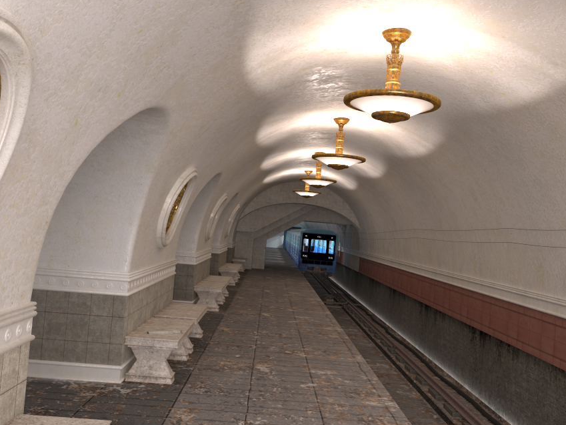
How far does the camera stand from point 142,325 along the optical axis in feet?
24.8

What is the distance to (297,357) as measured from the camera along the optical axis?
8.71 metres

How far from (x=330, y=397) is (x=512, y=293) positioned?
14.4ft

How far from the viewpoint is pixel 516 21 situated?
5.28 m

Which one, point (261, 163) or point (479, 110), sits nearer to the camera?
point (479, 110)

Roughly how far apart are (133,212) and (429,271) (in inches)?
384

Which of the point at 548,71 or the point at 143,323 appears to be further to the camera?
the point at 143,323

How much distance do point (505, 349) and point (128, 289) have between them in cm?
659

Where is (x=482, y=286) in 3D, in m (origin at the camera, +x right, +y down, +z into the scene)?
(3.71, 1.38, 10.99)

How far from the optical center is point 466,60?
258 inches

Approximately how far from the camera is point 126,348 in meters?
6.87

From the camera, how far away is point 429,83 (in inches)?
305

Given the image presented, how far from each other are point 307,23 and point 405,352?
10.2m

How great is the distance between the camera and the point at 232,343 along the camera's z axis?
30.9 ft

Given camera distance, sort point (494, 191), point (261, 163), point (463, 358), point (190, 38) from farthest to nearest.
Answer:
point (261, 163)
point (463, 358)
point (494, 191)
point (190, 38)

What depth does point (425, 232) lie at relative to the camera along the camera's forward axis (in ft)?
48.7

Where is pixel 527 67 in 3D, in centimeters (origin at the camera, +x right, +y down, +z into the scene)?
(251, -149, 604)

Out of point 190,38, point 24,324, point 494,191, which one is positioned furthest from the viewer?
point 494,191

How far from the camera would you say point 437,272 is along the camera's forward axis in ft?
45.7

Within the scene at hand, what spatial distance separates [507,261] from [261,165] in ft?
24.1

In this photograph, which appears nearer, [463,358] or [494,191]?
[494,191]

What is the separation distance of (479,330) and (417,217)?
174 inches

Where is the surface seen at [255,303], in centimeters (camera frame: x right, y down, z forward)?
(-68, 225, 1474)
